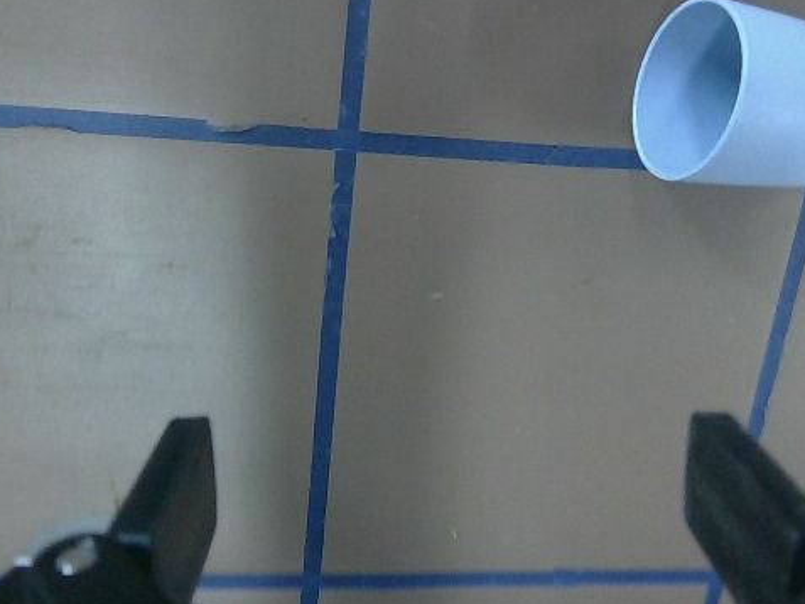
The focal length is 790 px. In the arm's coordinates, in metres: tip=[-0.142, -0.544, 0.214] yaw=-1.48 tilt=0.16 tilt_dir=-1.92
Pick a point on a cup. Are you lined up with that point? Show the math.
Cup: at (751, 97)
Spot straight below the gripper: (359, 200)
Offset right in the image ~ 0.146 m
Offset up in the image ~ 0.052 m
Image right, in the arm's axes = (cos(yaw), sin(yaw)) = (cos(-1.48), sin(-1.48)) = (0.091, -0.996)
Image up, in the arm's axes = (-sin(yaw), cos(yaw)) = (0.996, 0.091)
Move = offset right * image right + offset up * image up = 0.146 * (0.091, -0.996) + 0.052 * (0.996, 0.091) = (0.065, -0.141) m
New position = tip + move = (-0.142, -0.544) + (0.065, -0.141) = (-0.077, -0.685) m
Length of the move = sqrt(0.065**2 + (-0.141)**2) = 0.155 m
Lined up (within 0.02 m)? 0.155 >= 0.02, so no
